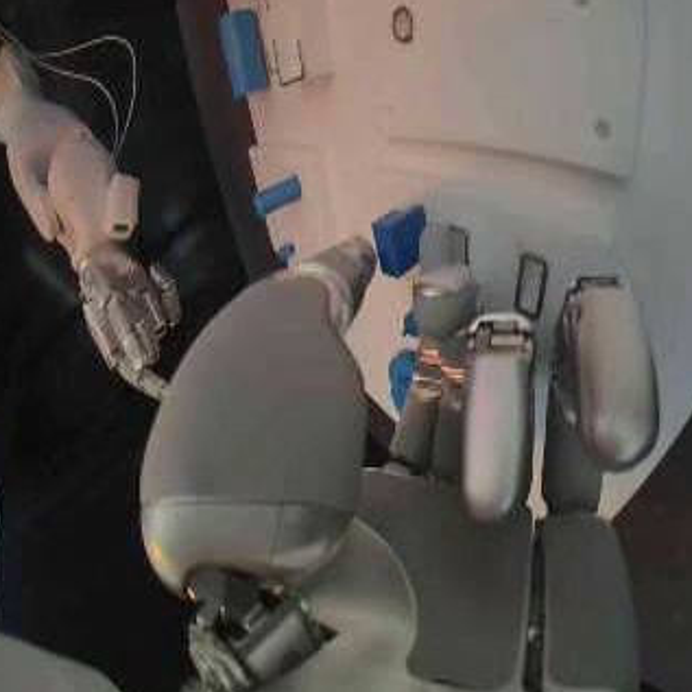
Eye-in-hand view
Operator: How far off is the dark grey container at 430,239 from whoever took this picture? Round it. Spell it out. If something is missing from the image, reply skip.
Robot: skip
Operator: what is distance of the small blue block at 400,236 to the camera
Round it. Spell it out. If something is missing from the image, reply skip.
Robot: Twelve centimetres
